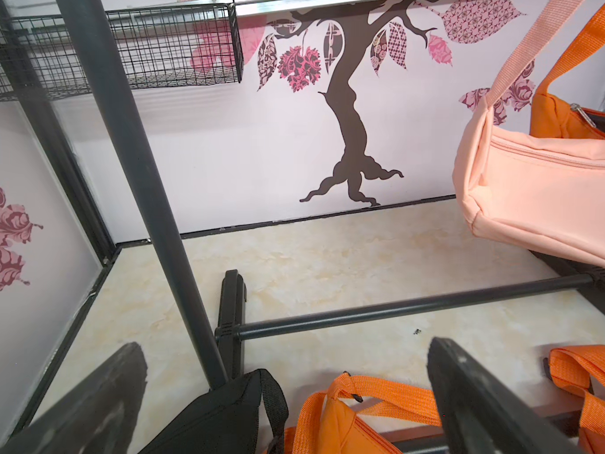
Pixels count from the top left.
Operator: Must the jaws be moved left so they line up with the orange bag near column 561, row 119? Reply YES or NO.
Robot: NO
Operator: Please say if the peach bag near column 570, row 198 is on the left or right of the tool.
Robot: From what I can see, right.
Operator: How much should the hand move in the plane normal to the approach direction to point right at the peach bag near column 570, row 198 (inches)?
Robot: It's 10.1 in right and 1.4 in down.
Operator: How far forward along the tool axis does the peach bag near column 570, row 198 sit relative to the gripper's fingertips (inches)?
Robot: 6.7 in along the approach axis.
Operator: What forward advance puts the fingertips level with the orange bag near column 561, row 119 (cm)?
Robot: Close to 25.4 cm.
